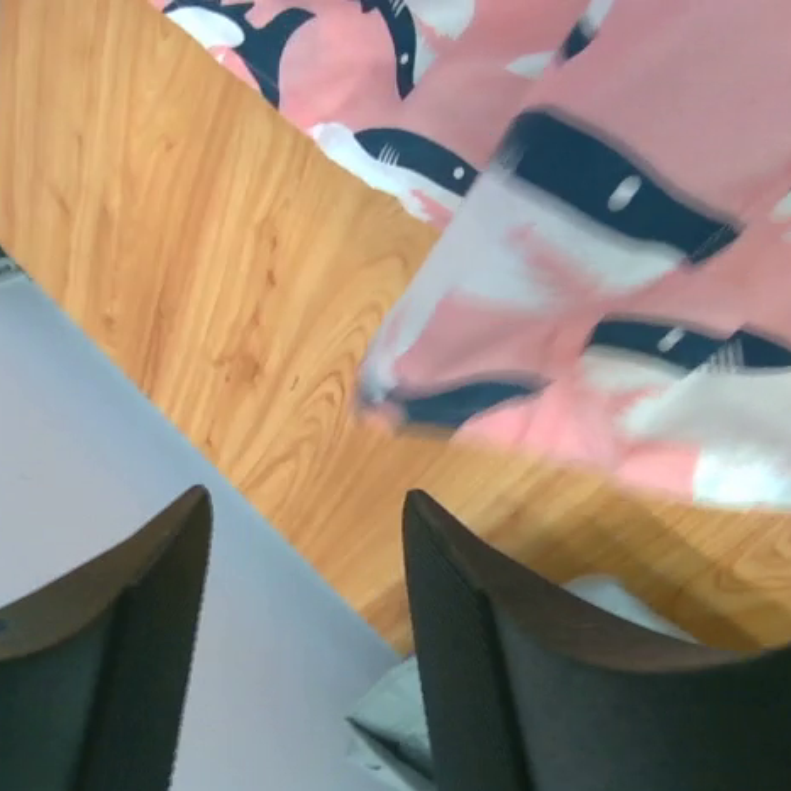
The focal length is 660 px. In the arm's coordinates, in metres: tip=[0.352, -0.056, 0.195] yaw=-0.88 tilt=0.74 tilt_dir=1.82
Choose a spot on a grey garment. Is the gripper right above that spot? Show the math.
Grey garment: pixel (392, 749)
Where the gripper would land: (594, 278)
Gap right in the picture ≈ -0.025 m
Gap up in the picture ≈ -0.267 m
Picture right, in the arm's axes = (cos(yaw), sin(yaw)) = (cos(-0.88), sin(-0.88)) = (0.637, -0.771)
Picture up, in the arm's axes = (-sin(yaw), cos(yaw)) = (0.771, 0.637)
Move = gap right · picture right + gap up · picture up = -0.025 · (0.637, -0.771) + (-0.267) · (0.771, 0.637) = (-0.222, -0.151) m
Goal = tip + move = (0.352, -0.056) + (-0.222, -0.151) = (0.130, -0.207) m
Distance to move = √((-0.222)² + (-0.151)²) = 0.268 m
Lined up (within 0.02 m)? 0.268 ≥ 0.02, so no
